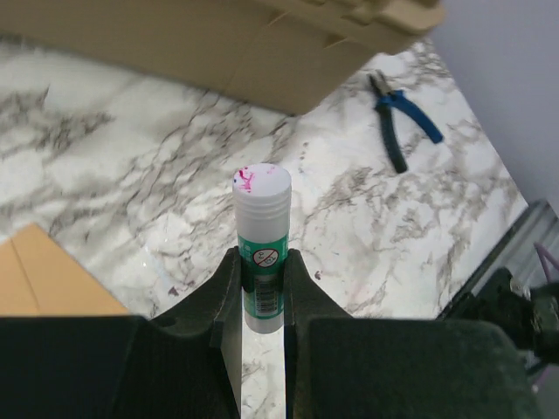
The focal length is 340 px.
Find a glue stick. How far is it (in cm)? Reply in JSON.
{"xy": [263, 183], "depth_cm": 11.1}
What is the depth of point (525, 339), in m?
0.398
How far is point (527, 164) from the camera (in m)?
0.614
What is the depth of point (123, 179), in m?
0.309
